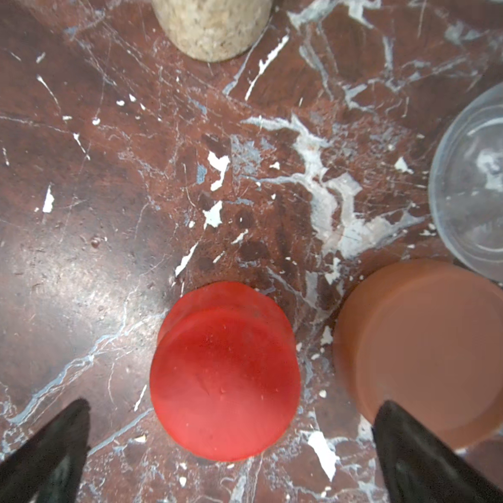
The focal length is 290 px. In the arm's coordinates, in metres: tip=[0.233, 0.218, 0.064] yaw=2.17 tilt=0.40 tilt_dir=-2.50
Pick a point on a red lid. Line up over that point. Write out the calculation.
Red lid: at (224, 376)
Spot straight below the gripper: (233, 372)
Gap right in the picture ≈ -0.004 m
Gap up in the picture ≈ -0.002 m
Picture right, in the arm's axes = (cos(yaw), sin(yaw)) = (cos(2.17), sin(2.17)) = (-0.564, 0.826)
Picture up, in the arm's axes = (-sin(yaw), cos(yaw)) = (-0.826, -0.564)
Move = gap right × picture right + gap up × picture up = -0.004 × (-0.564, 0.826) + (-0.002) × (-0.826, -0.564) = (0.004, -0.002) m
Target = tip + move = (0.233, 0.218) + (0.004, -0.002) = (0.237, 0.216) m
Length of the move = √(0.004² + (-0.002)²) = 0.004 m
Lined up to begin with (within 0.02 m)? 0.004 < 0.02, so yes
